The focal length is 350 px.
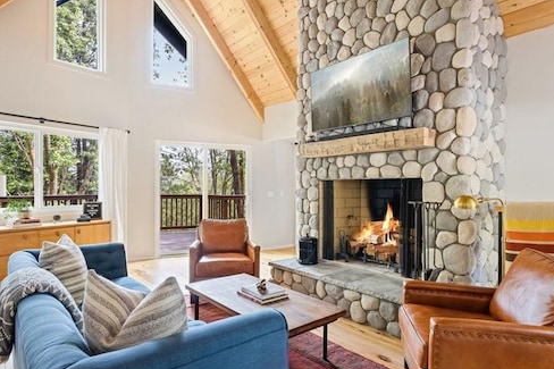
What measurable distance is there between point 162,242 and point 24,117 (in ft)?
10.2

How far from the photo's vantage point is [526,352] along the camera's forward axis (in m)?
1.50

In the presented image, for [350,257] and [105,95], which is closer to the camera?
[350,257]

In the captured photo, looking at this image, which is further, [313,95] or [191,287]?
[313,95]

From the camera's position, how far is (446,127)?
116 inches

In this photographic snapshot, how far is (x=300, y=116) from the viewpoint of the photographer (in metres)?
4.38

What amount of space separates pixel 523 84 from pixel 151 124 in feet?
16.1

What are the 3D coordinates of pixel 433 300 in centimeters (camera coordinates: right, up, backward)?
(96, -71, -217)

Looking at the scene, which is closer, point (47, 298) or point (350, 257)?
point (47, 298)

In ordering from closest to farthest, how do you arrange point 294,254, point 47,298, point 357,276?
point 47,298 < point 357,276 < point 294,254

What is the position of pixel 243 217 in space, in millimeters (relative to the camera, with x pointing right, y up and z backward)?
(-626, -612, -6515)

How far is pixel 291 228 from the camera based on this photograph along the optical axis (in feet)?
23.2

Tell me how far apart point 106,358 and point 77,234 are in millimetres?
3988

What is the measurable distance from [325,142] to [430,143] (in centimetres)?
118

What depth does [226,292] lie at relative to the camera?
2.62 metres

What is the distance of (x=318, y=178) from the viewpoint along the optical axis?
4157mm

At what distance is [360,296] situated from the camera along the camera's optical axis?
124 inches

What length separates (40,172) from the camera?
463 cm

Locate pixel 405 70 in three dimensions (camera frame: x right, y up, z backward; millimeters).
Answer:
(1145, 1010, -3143)

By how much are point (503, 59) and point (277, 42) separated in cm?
293

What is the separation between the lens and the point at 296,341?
8.92ft

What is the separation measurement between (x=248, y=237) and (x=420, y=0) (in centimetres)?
297

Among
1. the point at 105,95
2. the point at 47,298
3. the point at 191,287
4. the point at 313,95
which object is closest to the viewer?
the point at 47,298
